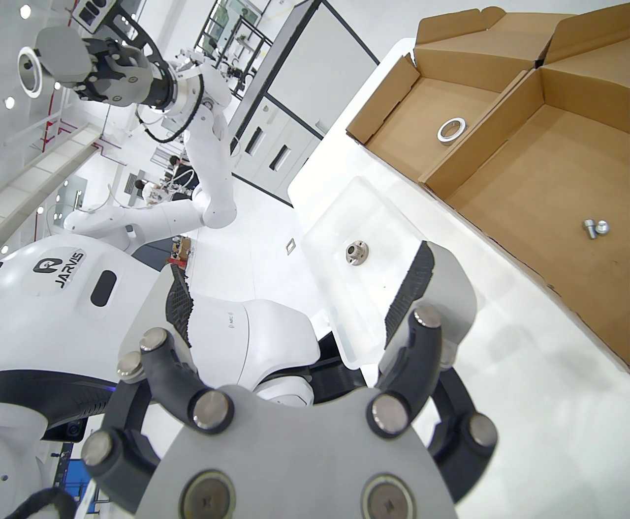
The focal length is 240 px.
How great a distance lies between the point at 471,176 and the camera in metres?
0.372

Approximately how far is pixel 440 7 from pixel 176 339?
261.9 cm

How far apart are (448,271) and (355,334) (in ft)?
1.345

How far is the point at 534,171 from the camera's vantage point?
30.0 centimetres

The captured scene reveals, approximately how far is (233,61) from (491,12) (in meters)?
4.395

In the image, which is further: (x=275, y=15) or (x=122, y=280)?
(x=275, y=15)

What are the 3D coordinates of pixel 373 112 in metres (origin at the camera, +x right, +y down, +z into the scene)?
(0.184, -0.348, 0.576)

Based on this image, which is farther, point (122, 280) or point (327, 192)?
point (327, 192)

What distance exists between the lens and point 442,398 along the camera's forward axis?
0.073 metres

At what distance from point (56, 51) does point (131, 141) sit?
6.964 metres

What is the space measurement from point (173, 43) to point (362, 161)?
6.493 metres

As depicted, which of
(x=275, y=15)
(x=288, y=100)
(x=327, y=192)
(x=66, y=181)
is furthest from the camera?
(x=66, y=181)

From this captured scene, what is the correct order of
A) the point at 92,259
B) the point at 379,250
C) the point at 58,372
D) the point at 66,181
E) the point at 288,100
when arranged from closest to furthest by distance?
1. the point at 58,372
2. the point at 92,259
3. the point at 379,250
4. the point at 288,100
5. the point at 66,181

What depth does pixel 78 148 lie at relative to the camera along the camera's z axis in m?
5.092

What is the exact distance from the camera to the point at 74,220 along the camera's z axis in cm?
44.8

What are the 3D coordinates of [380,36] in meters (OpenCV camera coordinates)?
(0.775, -2.033, 2.093)

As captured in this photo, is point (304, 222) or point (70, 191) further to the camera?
point (70, 191)

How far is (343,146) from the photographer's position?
71.3 cm

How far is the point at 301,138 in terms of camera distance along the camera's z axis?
1.046m

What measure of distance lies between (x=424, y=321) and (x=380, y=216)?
463 mm

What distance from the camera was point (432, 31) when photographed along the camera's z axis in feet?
1.618

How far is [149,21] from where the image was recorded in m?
4.405

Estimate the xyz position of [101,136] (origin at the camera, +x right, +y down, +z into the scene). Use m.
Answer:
(-4.698, -2.740, 5.452)
